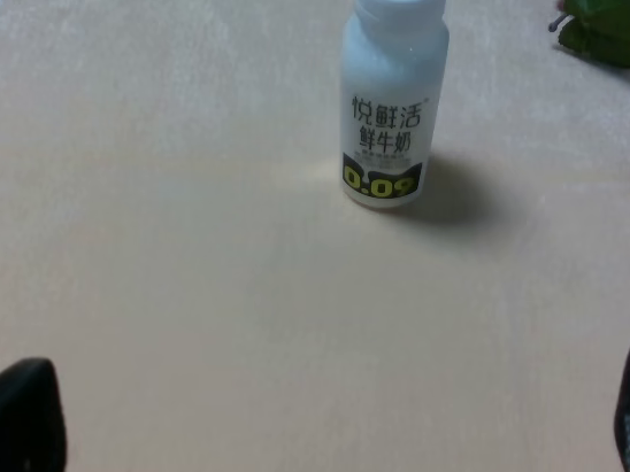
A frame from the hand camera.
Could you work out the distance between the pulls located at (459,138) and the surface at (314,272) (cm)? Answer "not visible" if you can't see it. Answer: not visible
